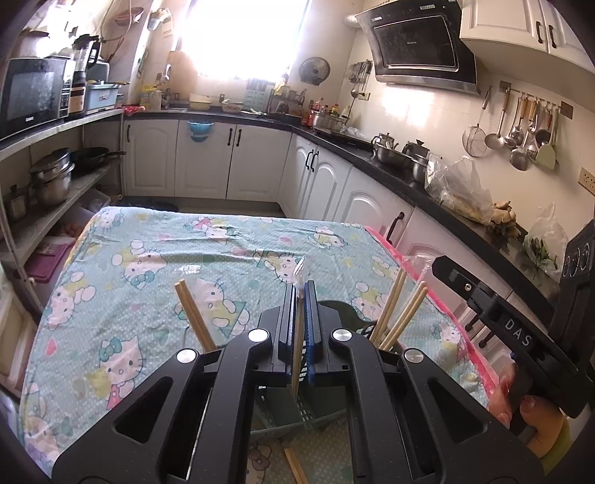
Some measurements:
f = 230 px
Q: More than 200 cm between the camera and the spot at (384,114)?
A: No
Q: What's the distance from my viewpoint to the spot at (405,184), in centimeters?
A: 62.9 cm
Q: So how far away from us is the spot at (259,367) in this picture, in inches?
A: 2.6 in
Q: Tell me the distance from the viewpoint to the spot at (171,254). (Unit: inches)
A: 15.1 in
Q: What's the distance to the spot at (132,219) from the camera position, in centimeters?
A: 42.2 cm
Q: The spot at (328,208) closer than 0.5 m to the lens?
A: No
